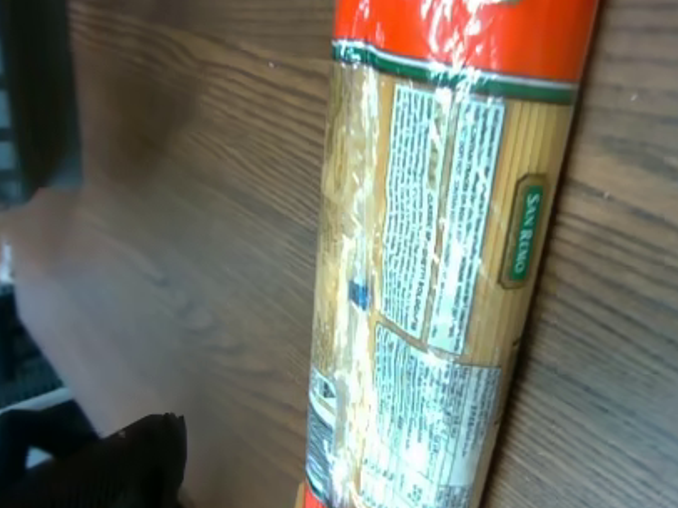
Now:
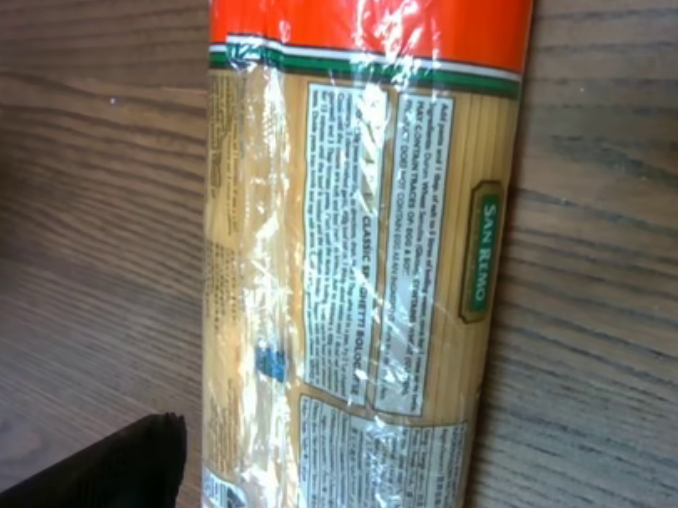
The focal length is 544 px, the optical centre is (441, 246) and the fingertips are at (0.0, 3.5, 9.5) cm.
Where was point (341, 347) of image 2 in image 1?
[406, 292]
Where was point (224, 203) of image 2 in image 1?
[333, 167]
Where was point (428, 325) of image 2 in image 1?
[472, 285]
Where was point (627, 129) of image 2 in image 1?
[669, 138]
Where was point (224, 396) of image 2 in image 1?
[326, 314]
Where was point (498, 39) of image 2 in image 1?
[551, 54]
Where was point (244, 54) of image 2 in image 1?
[350, 54]
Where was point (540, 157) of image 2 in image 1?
[591, 154]
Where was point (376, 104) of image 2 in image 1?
[442, 105]
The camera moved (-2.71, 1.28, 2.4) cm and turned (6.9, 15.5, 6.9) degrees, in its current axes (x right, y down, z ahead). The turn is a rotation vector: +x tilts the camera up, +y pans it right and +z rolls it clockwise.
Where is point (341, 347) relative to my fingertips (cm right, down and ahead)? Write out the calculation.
In image 1: (406, 292)
Lens distortion: small
Without the rotation = (406, 292) rotated by (-6.9, -15.5, -6.9) degrees = (260, 377)
Disparity in x = 260 − 341 = -81 px
Pixels from centre = 260 − 441 = -181 px
Depth = (focal length × move right − pixels from centre × move ahead) ÷ disparity = (544 × (-2.71) − (-181) × 2.4) ÷ (-81) = (-1474.24 − (-434.4)) ÷ (-81) = -1039.84 ÷ (-81) = 12.8 cm
Right of the camera = (x − centre x) × depth ÷ focal length = (341 − 441) × 12.8 ÷ 544 = -2.4 cm
Down from the camera = (y − centre y) × depth ÷ focal length = (347 − 246) × 12.8 ÷ 544 = 2.4 cm
From the fingertips = (right, down, depth) − fingertips = (-2.4, 2.4, 12.8) − (0.0, 3.5, 9.5) = (-2.4, -1.1, 3.3) cm
Between the fingers? no
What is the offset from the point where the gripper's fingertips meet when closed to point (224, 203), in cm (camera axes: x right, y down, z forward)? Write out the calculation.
In image 1: (333, 167)
Lens distortion: small
Without the rotation = (333, 167) rotated by (-6.9, -15.5, -6.9) degrees = (163, 253)
Disparity in x = 163 − 224 = -61 px
Pixels from centre = 163 − 441 = -278 px
Depth = (focal length × move right − pixels from centre × move ahead) ÷ disparity = (544 × (-2.71) − (-278) × 2.4) ÷ (-61) = (-1474.24 − (-667.2)) ÷ (-61) = -807.04 ÷ (-61) = 13.2 cm
Right of the camera = (x − centre x) × depth ÷ focal length = (224 − 441) × 13.2 ÷ 544 = -5.3 cm
Down from the camera = (y − centre y) × depth ÷ focal length = (203 − 246) × 13.2 ÷ 544 = -1.0 cm
From the fingertips = (right, down, depth) − fingertips = (-5.3, -1.0, 13.2) − (0.0, 3.5, 9.5) = (-5.3, -4.5, 3.7) cm
Between the fingers? no
